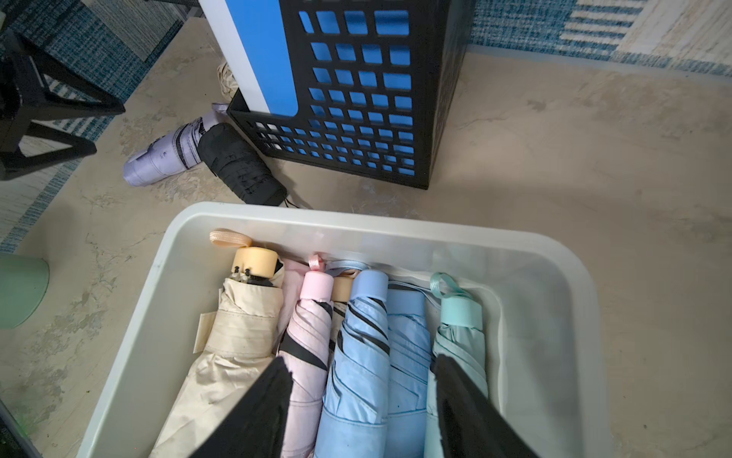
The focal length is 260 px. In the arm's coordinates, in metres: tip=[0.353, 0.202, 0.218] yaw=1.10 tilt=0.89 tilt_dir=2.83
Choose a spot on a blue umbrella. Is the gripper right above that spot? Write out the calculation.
Blue umbrella: at (410, 355)
Going straight down, the gripper lands at: (396, 358)
Error right in the image ≈ 0.012 m
Error up in the image ≈ 0.003 m
Image right, in the arm's axes = (cos(yaw), sin(yaw)) = (cos(1.10), sin(1.10)) = (0.454, 0.891)
Image up, in the arm's axes = (-sin(yaw), cos(yaw)) = (-0.891, 0.454)
Move = error right · image right + error up · image up = 0.012 · (0.454, 0.891) + 0.003 · (-0.891, 0.454) = (0.003, 0.012) m
Goal = tip + move = (0.353, 0.202) + (0.003, 0.012) = (0.356, 0.214) m
Distance to move = √(0.003² + 0.012²) = 0.012 m
Lined up (within 0.02 m)? 0.012 < 0.02, so yes
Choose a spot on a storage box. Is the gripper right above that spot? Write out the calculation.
Storage box: at (530, 282)
Going straight down, the gripper lands at: (396, 358)
Error right in the image ≈ 0.099 m
Error up in the image ≈ 0.048 m
Image right, in the arm's axes = (cos(yaw), sin(yaw)) = (cos(1.10), sin(1.10)) = (0.454, 0.891)
Image up, in the arm's axes = (-sin(yaw), cos(yaw)) = (-0.891, 0.454)
Move = error right · image right + error up · image up = 0.099 · (0.454, 0.891) + 0.048 · (-0.891, 0.454) = (0.002, 0.110) m
Goal = tip + move = (0.353, 0.202) + (0.002, 0.110) = (0.355, 0.312) m
Distance to move = √(0.002² + 0.110²) = 0.110 m
Lined up (within 0.02 m)? 0.110 ≥ 0.02, so no
